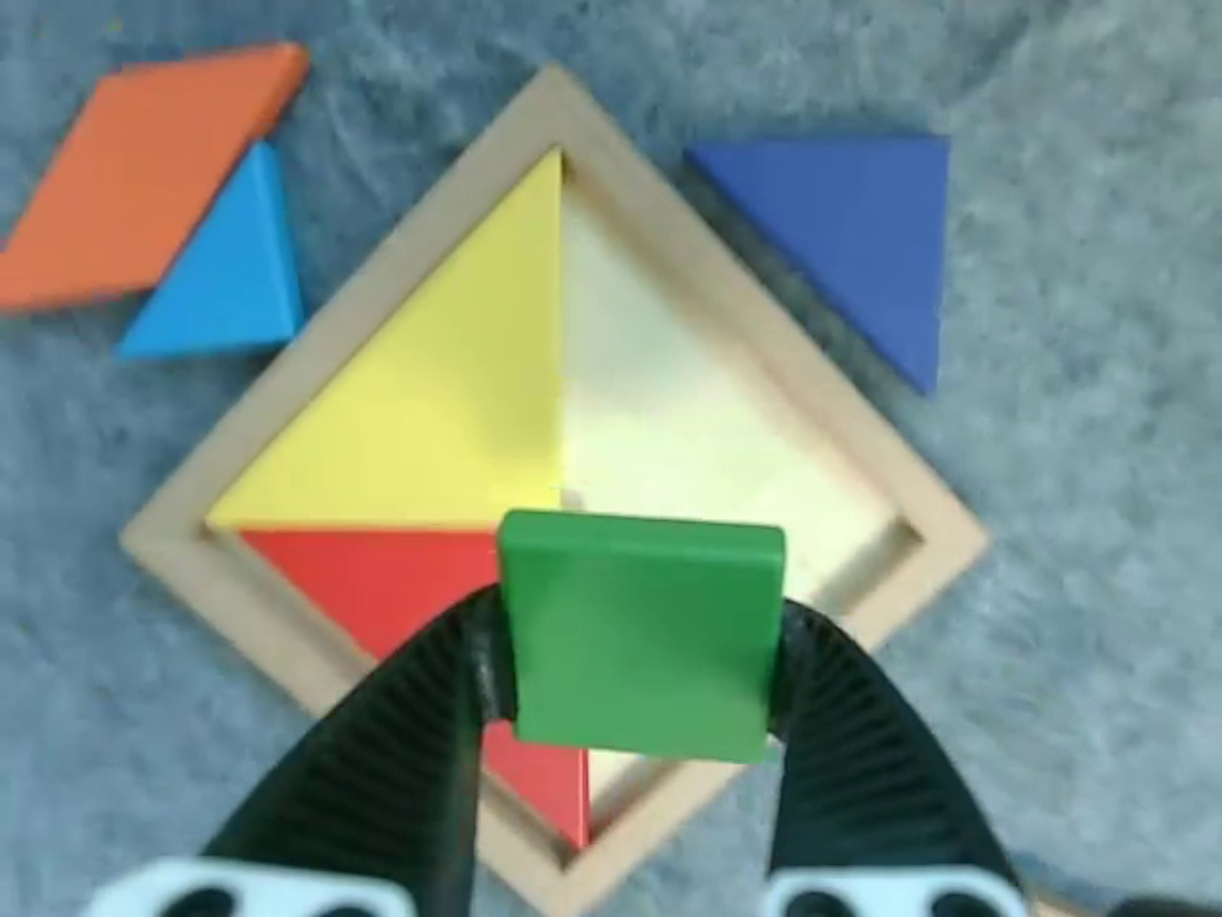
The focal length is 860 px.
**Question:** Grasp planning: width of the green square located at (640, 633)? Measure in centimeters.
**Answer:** 4.0 cm.

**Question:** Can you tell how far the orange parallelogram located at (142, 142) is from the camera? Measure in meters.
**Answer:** 0.152 m.

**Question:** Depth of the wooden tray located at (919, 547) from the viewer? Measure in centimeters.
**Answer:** 16.9 cm.

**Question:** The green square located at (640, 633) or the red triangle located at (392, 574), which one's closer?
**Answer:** The green square.

